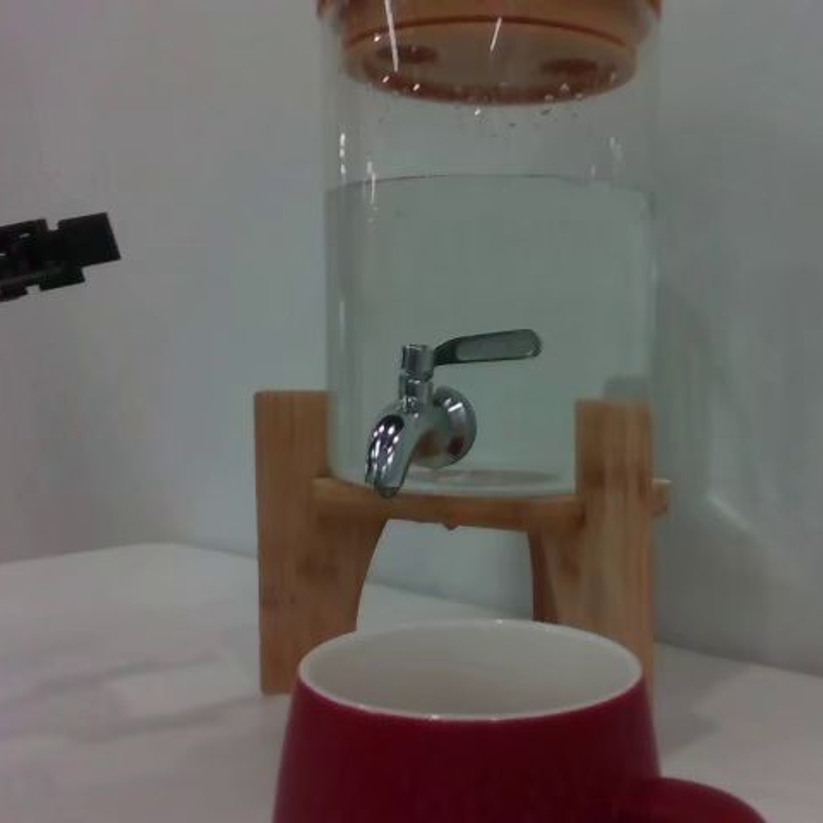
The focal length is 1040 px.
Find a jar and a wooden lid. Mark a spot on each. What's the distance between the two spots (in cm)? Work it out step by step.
Jar: pixel (489, 146), depth ≈ 41.3 cm
Wooden lid: pixel (542, 52), depth ≈ 41.5 cm
Offset across the image ≈ 4.3 cm
Depth offset = 41.5 − 41.3 = 0.2 cm
Straight-line distance = √(offset across the image² + depth offset²) = √(4.3² + 0.2²) = 4.3 cm
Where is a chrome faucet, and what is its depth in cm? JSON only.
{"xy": [427, 429], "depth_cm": 39.3}
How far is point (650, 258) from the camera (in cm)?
46.1
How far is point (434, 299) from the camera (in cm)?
41.6
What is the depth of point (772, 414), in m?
0.538
